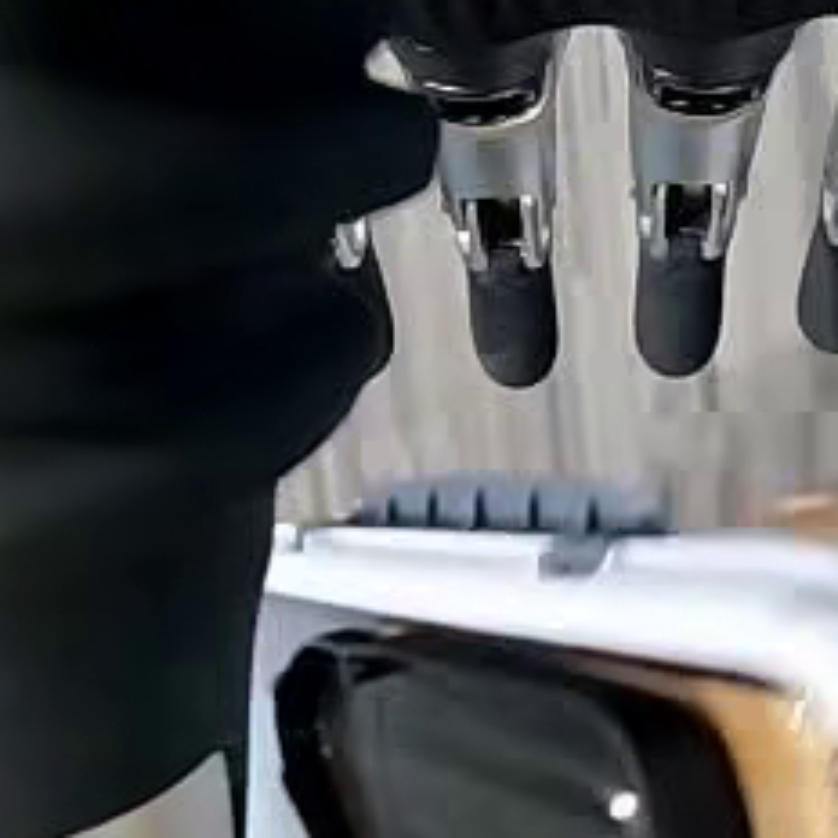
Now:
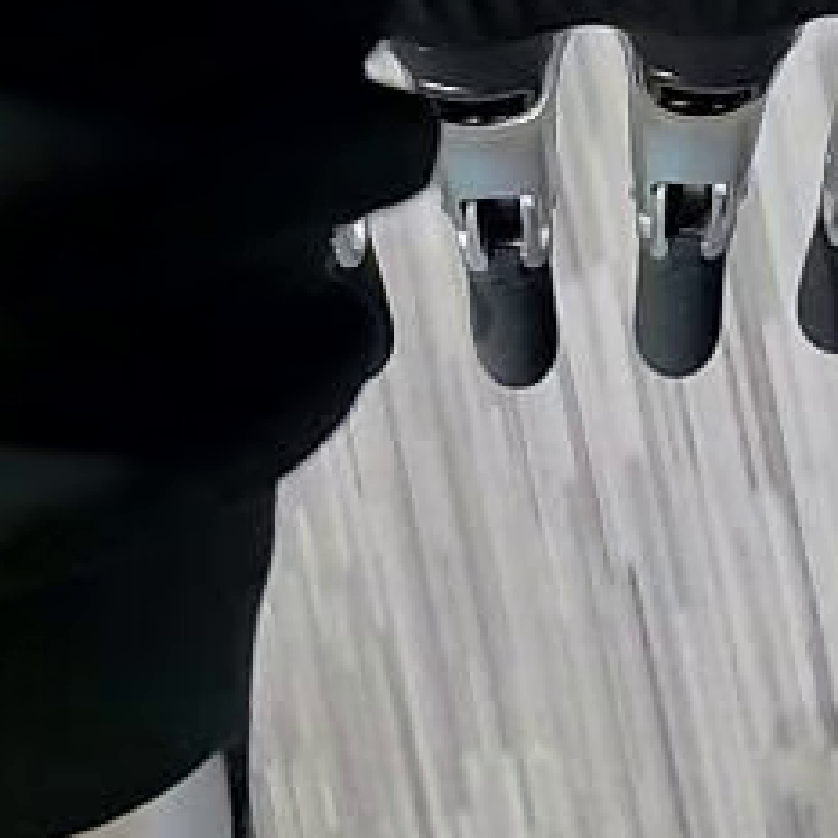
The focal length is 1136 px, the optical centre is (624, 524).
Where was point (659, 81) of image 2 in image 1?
on the gripper
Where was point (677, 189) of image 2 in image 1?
on the gripper
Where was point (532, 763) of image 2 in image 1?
[446, 439]
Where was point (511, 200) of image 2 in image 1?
on the gripper
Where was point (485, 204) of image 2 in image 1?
on the gripper
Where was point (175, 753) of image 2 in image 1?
on the gripper
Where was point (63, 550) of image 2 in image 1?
on the gripper
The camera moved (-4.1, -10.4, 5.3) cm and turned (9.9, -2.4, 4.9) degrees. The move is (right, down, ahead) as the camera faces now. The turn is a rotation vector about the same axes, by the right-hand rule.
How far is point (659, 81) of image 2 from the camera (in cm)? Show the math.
Same point in image 1: it moves with the camera, so can't triangulate
Depth by eye: about 13.5 cm
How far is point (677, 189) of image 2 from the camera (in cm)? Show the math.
Same point in image 1: it moves with the camera, so can't triangulate
Depth by eye: about 15.9 cm
